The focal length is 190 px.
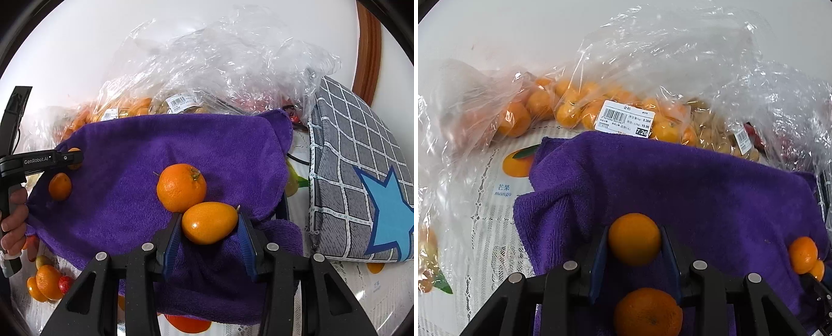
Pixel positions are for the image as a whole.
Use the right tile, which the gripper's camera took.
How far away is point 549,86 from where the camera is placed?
0.20 meters

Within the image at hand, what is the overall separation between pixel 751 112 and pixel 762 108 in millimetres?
36

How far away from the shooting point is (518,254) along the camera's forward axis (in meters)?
0.11

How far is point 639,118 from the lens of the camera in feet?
0.62

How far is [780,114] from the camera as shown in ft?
0.70

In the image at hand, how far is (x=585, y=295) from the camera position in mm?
59

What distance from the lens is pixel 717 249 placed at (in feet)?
0.44

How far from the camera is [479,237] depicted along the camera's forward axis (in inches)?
4.29

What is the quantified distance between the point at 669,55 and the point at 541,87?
0.17m

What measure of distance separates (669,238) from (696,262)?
0.02m

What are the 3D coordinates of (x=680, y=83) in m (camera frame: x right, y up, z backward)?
(0.070, 0.111, -0.216)

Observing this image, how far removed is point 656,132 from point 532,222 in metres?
0.14

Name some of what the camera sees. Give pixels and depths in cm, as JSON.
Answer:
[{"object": "purple towel", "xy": [697, 191], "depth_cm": 17.1}, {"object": "small round orange", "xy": [634, 238], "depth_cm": 10.2}]

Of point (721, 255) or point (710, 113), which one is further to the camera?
point (710, 113)

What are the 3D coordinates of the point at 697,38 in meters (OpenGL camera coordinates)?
(0.095, 0.177, -0.193)

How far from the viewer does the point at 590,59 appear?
18.7 cm

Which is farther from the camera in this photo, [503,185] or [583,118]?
[583,118]
